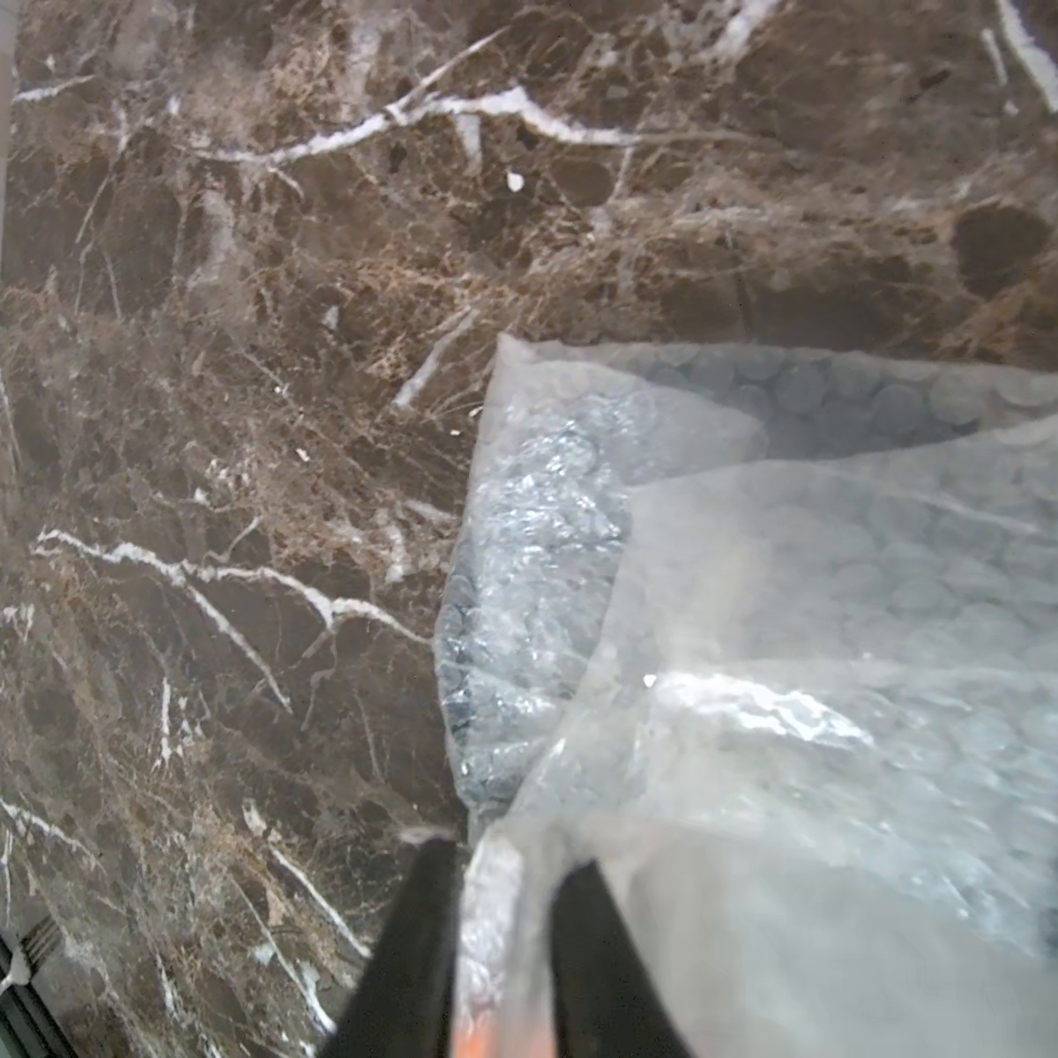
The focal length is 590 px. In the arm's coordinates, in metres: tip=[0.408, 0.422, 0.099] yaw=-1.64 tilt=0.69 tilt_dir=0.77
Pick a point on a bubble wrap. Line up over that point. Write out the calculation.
Bubble wrap: pixel (813, 637)
Spot straight below the gripper: (622, 750)
Offset right in the image ≈ 0.040 m
Offset up in the image ≈ 0.029 m
Image right, in the arm's axes = (cos(yaw), sin(yaw)) = (cos(-1.64), sin(-1.64)) = (-0.069, -0.998)
Image up, in the arm's axes = (-sin(yaw), cos(yaw)) = (0.998, -0.069)
Move = offset right · image right + offset up · image up = 0.040 · (-0.069, -0.998) + 0.029 · (0.998, -0.069) = (0.026, -0.042) m
Goal = tip + move = (0.408, 0.422) + (0.026, -0.042) = (0.434, 0.380) m
Distance to move = √(0.026² + (-0.042)²) = 0.049 m
Lined up before moving (within 0.02 m)? 0.049 ≥ 0.02, so no
